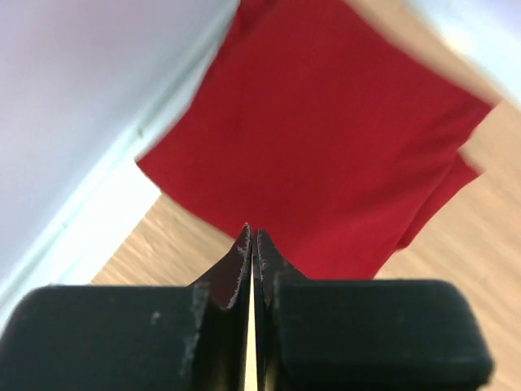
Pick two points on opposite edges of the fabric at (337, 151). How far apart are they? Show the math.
Actual size ≈ 24.4 cm
Edge pixels: (209, 69), (432, 213)
Size in the image = sqrt((432 - 209)^2 + (213 - 69)^2) = 265 px
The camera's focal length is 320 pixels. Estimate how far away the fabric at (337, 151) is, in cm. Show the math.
Depth = focal length * actual size / size in the image = 320 * 24.4 / 265 = 29.5 cm
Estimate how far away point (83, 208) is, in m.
0.300
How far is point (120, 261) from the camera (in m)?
0.303
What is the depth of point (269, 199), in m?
0.294
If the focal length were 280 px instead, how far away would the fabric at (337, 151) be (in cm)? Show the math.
Depth = focal length * actual size / size in the image = 280 * 24.4 / 265 = 25.8 cm
